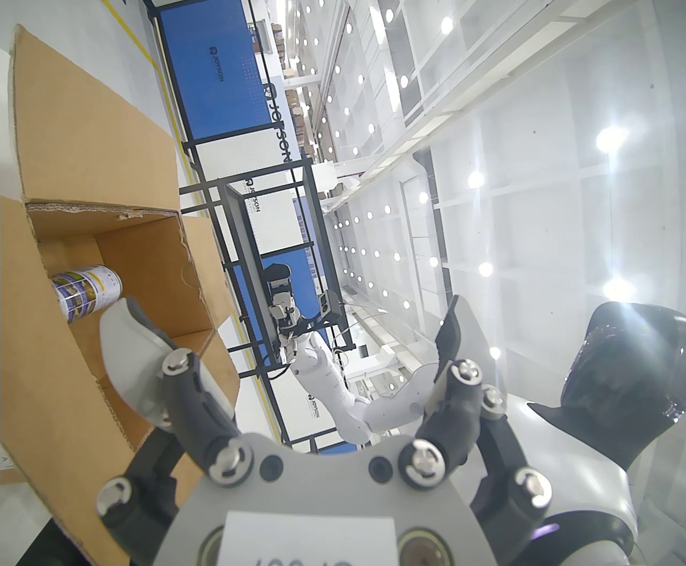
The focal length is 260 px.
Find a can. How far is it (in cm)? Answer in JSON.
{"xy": [86, 292], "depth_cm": 31.0}
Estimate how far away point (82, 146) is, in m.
0.215
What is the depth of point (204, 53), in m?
2.529
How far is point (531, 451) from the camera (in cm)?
32.8
